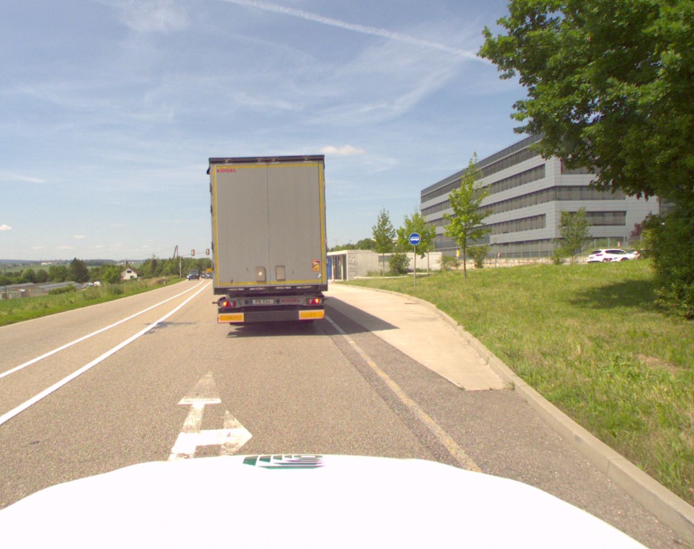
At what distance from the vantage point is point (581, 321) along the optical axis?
10.4 m

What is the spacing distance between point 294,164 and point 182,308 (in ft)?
34.9

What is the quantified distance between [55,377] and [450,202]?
74.5 feet

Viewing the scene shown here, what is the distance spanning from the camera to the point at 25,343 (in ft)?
33.8

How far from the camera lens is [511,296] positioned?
15.4m

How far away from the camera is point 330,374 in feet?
23.1

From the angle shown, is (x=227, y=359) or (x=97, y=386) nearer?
(x=97, y=386)

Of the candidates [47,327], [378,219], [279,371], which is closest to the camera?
[279,371]

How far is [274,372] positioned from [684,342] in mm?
6027

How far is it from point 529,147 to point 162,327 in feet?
37.2

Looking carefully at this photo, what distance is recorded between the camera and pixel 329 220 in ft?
34.9

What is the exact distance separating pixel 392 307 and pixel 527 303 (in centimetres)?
579

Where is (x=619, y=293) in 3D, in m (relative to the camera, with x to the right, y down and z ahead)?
(6.99, 0.49, 14.11)

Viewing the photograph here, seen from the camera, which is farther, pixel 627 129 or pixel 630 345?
pixel 627 129

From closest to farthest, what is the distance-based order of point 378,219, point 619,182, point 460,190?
point 619,182 < point 460,190 < point 378,219

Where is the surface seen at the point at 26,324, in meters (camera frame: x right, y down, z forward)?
(-10.71, 1.67, 14.88)

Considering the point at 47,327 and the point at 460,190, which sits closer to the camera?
the point at 47,327

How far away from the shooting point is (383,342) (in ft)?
32.3

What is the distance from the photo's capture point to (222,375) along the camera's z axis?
7.01 meters

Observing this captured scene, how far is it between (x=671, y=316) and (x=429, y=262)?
56.8m

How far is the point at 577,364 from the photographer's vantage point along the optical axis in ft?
22.5

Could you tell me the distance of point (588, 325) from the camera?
32.5 feet

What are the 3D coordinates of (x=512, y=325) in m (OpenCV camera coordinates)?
(3.15, 1.00, 10.27)
